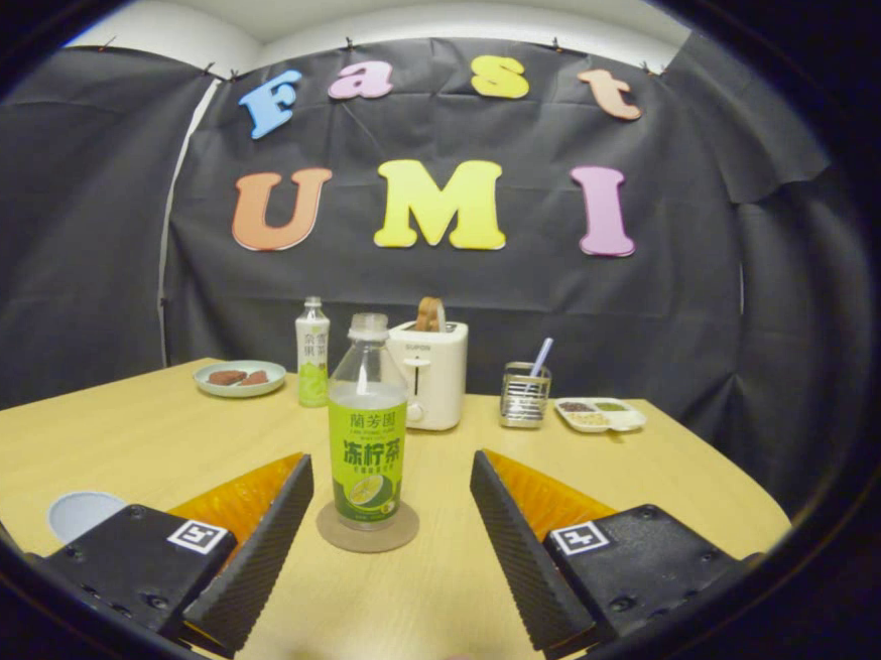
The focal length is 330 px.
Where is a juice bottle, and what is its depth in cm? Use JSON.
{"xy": [368, 423], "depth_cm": 21.1}
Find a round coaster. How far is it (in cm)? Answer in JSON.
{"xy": [368, 529], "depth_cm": 21.8}
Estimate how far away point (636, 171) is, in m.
0.569
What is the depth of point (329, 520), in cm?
22.9
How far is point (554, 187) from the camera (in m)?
0.685
